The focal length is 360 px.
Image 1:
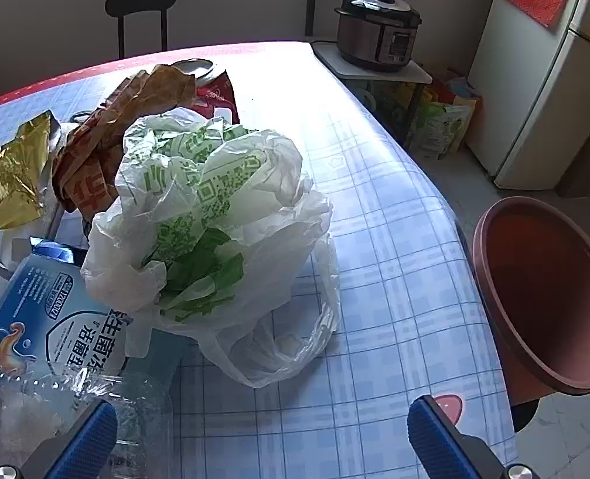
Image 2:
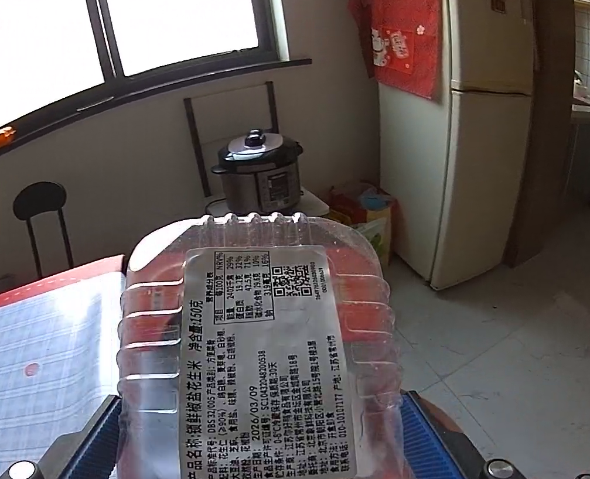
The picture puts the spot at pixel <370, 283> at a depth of 12.4 cm.
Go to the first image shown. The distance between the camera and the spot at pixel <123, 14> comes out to 91.8 cm.
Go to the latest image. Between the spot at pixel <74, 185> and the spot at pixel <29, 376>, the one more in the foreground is the spot at pixel <29, 376>.
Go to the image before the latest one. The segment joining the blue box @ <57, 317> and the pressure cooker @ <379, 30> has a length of 117.6 cm.
